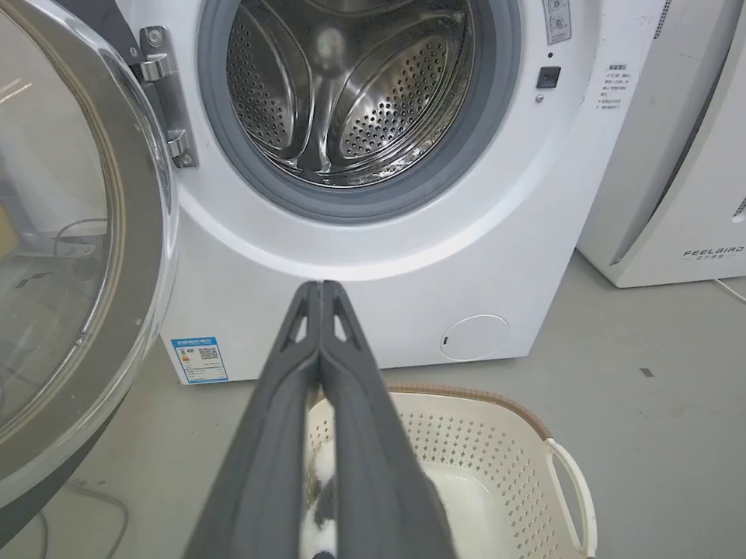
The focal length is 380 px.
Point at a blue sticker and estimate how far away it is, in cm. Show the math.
Location: (198, 354)
Endpoints: (180, 365), (220, 354)
Size in the image = √((220 − 180)² + (365 − 354)²) = 41 px
Actual size ≈ 7.0 cm
Distance = focal length × actual size / size in the image = 380 × 7.0 / 41 = 64.9 cm
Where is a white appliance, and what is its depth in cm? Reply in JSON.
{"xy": [716, 175], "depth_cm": 64.0}
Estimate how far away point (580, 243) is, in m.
0.92
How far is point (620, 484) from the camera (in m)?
0.51
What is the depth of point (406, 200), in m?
0.48
